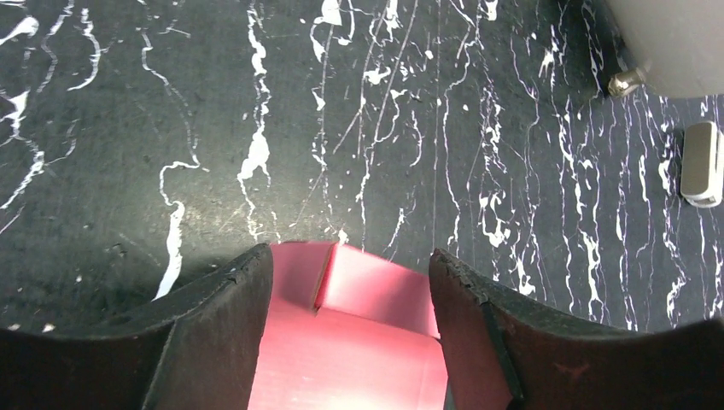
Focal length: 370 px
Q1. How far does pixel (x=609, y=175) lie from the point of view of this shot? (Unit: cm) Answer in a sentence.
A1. The range from the camera to pixel (x=609, y=175) is 37.5 cm.

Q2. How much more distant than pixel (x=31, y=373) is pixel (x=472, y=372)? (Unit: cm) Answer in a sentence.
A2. Behind pixel (x=31, y=373), at a greater camera distance, sits pixel (x=472, y=372), by 5.1 cm.

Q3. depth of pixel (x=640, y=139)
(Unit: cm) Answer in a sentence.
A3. The camera is separated from pixel (x=640, y=139) by 41.5 cm.

